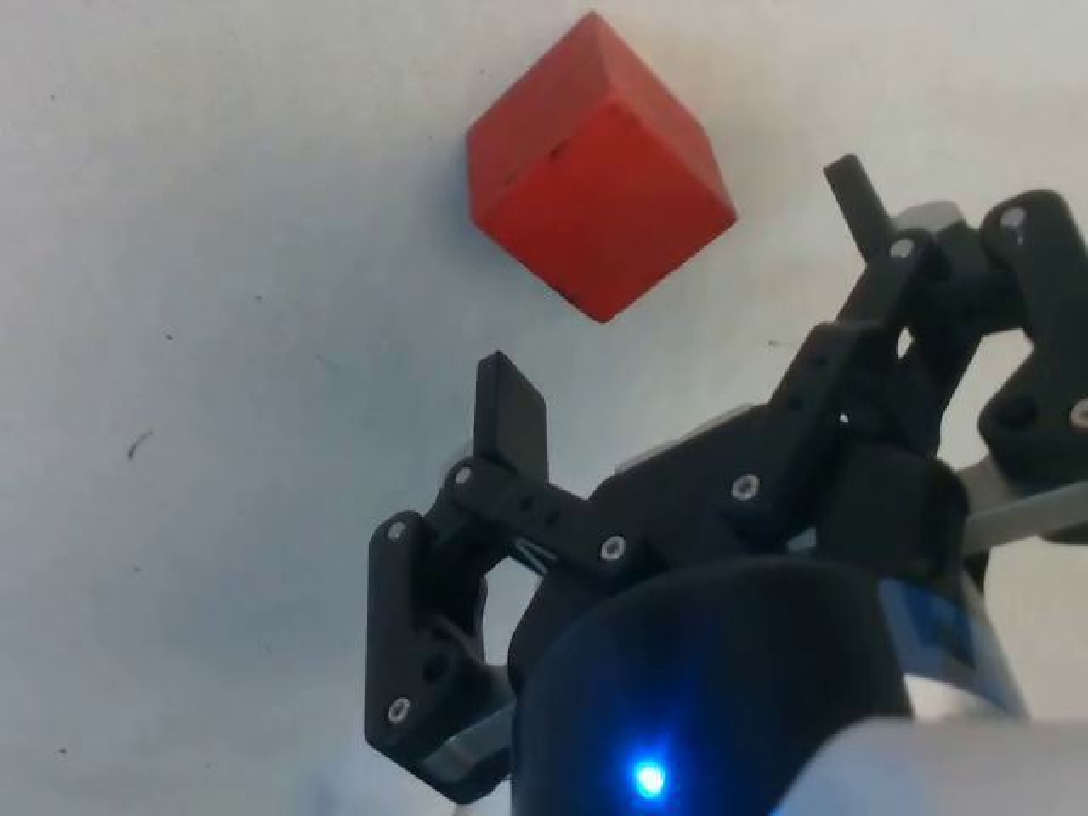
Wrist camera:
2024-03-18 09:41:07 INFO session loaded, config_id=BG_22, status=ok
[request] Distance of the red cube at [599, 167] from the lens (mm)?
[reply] 250
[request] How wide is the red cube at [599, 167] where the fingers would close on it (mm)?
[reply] 68
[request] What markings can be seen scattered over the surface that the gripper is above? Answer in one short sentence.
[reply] It has a few small dark specks and marks scattered over it.
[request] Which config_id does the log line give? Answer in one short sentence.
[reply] The config_id in the log line is BG_22.
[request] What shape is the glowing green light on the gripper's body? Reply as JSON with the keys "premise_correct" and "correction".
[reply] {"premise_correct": false, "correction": "The glowing light is blue, not green; it looks like a small round spot."}
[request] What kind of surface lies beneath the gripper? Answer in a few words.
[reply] A plain, pale whitish surface
